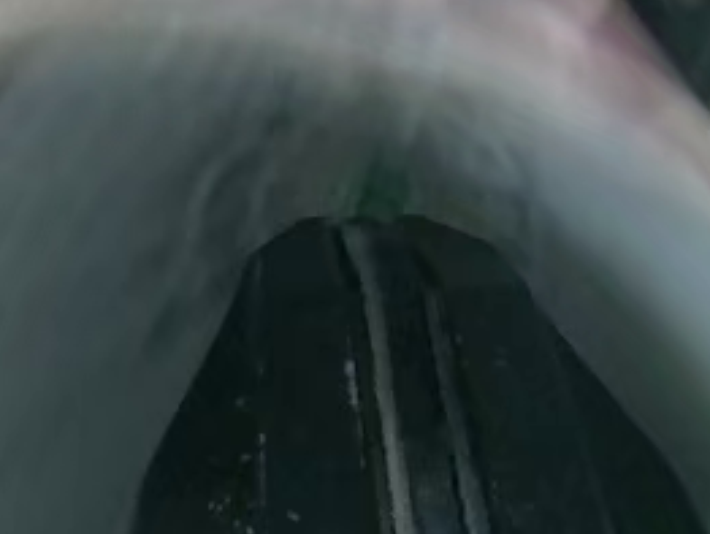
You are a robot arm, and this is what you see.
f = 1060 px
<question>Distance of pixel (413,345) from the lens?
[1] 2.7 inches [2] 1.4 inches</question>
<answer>1</answer>
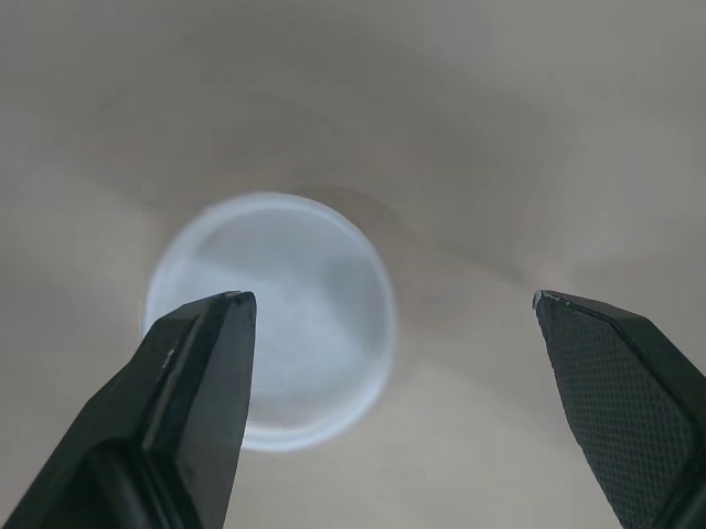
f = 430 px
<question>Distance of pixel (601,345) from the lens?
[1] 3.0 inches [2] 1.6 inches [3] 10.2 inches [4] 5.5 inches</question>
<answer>1</answer>
